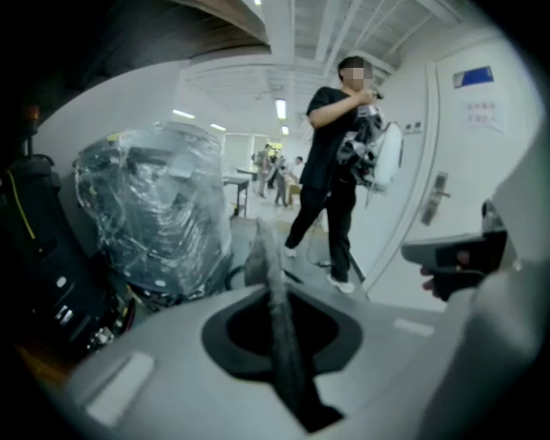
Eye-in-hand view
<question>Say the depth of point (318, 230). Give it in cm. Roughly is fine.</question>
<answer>Point (318, 230) appears at a camera distance of 221 centimeters.</answer>
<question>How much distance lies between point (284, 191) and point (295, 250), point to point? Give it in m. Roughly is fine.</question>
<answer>The straight-line distance between point (284, 191) and point (295, 250) is 2.25 meters.</answer>
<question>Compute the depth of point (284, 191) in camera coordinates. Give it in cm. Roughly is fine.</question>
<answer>Point (284, 191) lies at roughly 338 centimeters from the camera.</answer>
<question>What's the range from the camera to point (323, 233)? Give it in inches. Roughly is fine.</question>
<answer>The estimated depth of point (323, 233) from the camera is 82 inches.</answer>
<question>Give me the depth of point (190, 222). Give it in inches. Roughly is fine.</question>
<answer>The camera sees point (190, 222) at a depth of 18 inches.</answer>
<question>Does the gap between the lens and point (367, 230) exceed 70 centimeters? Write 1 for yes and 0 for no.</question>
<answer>1</answer>
